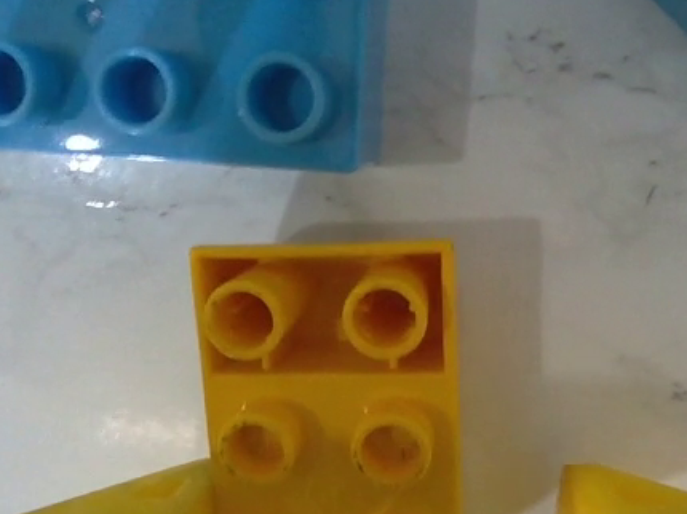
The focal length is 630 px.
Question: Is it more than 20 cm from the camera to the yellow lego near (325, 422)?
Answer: nope

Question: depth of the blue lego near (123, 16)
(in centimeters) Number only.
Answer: 7.0

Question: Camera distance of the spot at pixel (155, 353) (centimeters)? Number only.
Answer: 10.1

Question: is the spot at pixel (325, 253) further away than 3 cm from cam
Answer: yep

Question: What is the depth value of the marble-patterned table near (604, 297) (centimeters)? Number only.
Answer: 8.7

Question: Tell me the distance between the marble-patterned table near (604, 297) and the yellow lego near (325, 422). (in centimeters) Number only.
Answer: 4.3

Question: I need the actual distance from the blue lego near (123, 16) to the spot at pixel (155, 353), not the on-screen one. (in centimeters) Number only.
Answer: 5.2

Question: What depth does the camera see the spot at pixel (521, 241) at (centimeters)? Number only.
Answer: 8.7

